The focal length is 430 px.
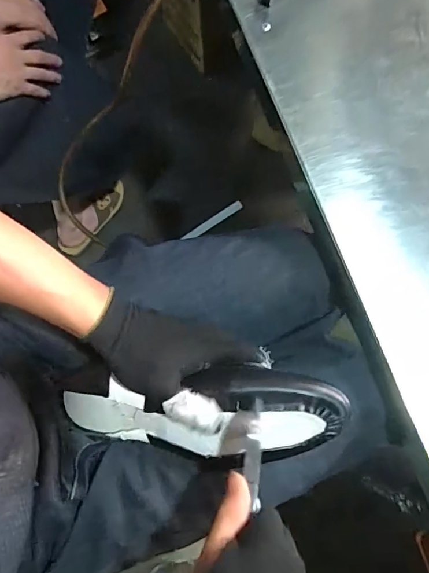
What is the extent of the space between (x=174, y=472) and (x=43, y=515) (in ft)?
0.428

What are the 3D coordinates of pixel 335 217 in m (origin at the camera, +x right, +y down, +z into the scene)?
(0.112, -0.062, 0.432)

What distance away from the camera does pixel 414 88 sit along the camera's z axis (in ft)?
1.515

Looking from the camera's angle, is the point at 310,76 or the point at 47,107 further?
the point at 47,107

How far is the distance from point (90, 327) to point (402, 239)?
29.9 centimetres

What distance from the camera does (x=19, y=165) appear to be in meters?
0.827

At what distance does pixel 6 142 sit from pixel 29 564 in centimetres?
70.6

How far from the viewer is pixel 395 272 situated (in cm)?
41.9

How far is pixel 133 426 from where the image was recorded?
1.316ft

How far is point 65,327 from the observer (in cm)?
35.2

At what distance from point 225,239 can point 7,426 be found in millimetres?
282

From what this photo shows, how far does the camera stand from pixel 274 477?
0.396 meters

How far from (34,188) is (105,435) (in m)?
0.618

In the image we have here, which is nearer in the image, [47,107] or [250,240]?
[250,240]

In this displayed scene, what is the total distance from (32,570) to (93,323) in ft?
0.820

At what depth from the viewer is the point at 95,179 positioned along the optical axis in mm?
1024

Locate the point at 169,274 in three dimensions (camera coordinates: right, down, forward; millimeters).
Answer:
(-52, -8, 451)

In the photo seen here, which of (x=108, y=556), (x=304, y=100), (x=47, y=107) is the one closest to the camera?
(x=108, y=556)

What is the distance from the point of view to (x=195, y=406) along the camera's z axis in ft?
1.138

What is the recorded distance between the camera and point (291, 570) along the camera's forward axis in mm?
282

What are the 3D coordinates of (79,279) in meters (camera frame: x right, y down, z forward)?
(-0.119, -0.003, 0.362)

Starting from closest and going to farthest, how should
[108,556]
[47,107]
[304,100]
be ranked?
1. [108,556]
2. [304,100]
3. [47,107]
